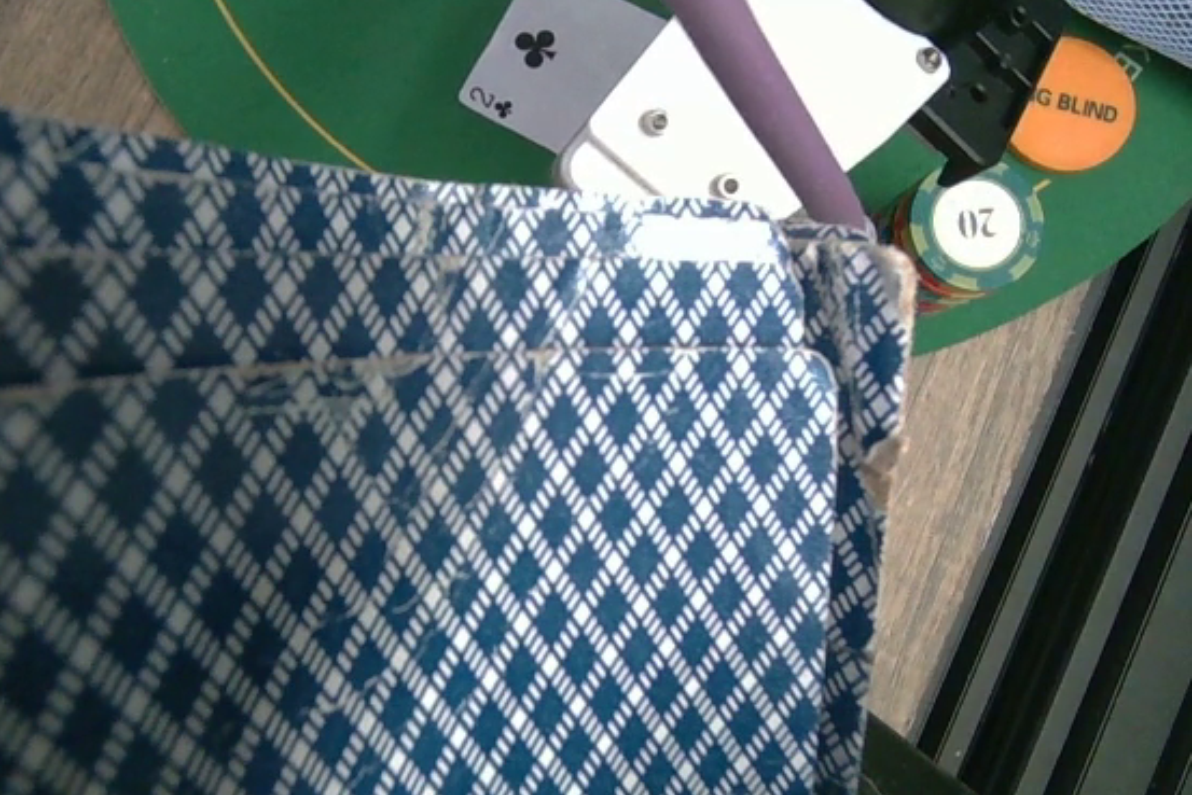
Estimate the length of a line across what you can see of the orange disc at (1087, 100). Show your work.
Actual span ≈ 4.5 cm
Edges: (1054, 169), (1109, 57)
Span in pixels = √((1109 - 1054)² + (169 - 57)²) = 125 px
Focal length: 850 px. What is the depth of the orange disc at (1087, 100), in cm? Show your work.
Depth = focal length × actual span / span in pixels = 850 × 4.5 / 125 = 30.6 cm
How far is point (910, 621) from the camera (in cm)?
28.3
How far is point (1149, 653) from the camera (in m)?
0.28
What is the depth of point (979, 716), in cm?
28.3
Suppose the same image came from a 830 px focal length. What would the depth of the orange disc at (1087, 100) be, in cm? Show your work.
Depth = focal length × actual span / span in pixels = 830 × 4.5 / 125 = 29.9 cm
